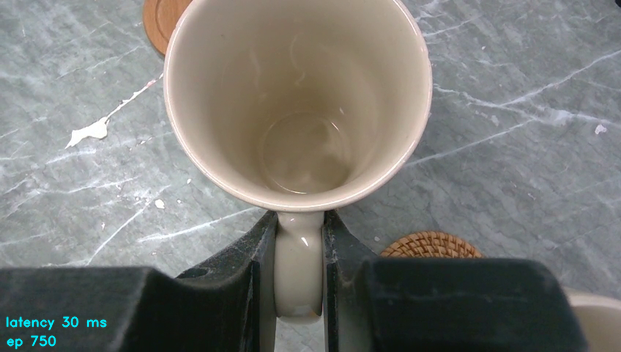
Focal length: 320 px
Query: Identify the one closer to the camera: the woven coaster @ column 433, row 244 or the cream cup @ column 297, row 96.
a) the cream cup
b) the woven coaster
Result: a) the cream cup
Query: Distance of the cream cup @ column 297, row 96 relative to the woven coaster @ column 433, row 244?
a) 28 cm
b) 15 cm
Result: b) 15 cm
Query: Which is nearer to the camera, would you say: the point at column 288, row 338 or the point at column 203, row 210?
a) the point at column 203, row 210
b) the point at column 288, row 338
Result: b) the point at column 288, row 338
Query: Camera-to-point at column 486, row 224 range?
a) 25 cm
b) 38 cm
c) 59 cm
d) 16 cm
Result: a) 25 cm
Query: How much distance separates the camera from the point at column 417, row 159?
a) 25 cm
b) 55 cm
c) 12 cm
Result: a) 25 cm
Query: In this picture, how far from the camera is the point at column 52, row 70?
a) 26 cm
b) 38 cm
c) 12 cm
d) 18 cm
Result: a) 26 cm
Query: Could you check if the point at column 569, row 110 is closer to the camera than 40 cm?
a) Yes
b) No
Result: a) Yes
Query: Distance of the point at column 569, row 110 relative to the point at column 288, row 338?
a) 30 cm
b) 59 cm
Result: a) 30 cm
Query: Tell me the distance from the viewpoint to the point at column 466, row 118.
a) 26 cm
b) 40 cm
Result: a) 26 cm
